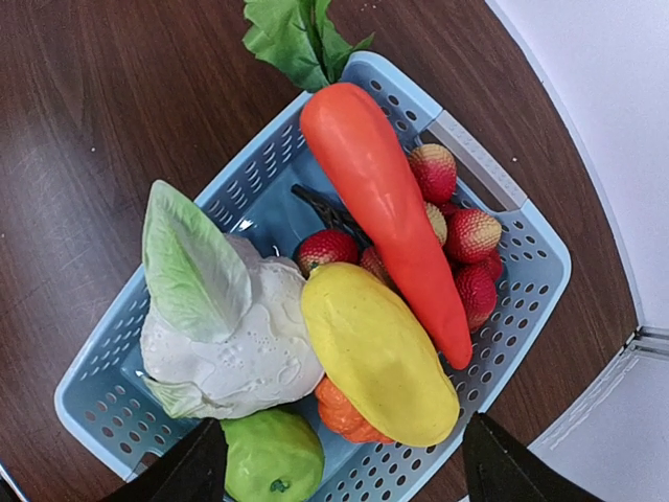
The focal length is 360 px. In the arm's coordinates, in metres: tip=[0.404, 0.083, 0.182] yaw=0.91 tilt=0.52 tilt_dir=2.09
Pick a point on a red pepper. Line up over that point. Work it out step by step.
Red pepper: pixel (387, 199)
Going straight down, the gripper lands at: (305, 357)
Error right in the image ≈ 0.038 m
Error up in the image ≈ 0.084 m
Image right, in the arm's axes = (cos(yaw), sin(yaw)) = (cos(0.91), sin(0.91)) = (0.614, 0.790)
Image up, in the arm's axes = (-sin(yaw), cos(yaw)) = (-0.790, 0.614)
Move = error right × image right + error up × image up = 0.038 × (0.614, 0.790) + 0.084 × (-0.790, 0.614) = (-0.043, 0.082) m
New position = tip + move = (0.404, 0.083) + (-0.043, 0.082) = (0.361, 0.165) m
Distance to move = √((-0.043)² + 0.082²) = 0.093 m
Already lined up (within 0.02 m)? 0.093 ≥ 0.02, so no
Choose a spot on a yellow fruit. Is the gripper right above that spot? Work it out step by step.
Yellow fruit: pixel (376, 356)
Going straight down, the gripper lands at: (305, 357)
Error right in the image ≈ 0.028 m
Error up in the image ≈ 0.009 m
Image right, in the arm's axes = (cos(yaw), sin(yaw)) = (cos(0.91), sin(0.91)) = (0.614, 0.790)
Image up, in the arm's axes = (-sin(yaw), cos(yaw)) = (-0.790, 0.614)
Move = error right × image right + error up × image up = 0.028 × (0.614, 0.790) + 0.009 × (-0.790, 0.614) = (0.010, 0.028) m
New position = tip + move = (0.404, 0.083) + (0.010, 0.028) = (0.414, 0.111) m
Distance to move = √(0.010² + 0.028²) = 0.030 m
Lined up (within 0.02 m)? 0.030 ≥ 0.02, so no
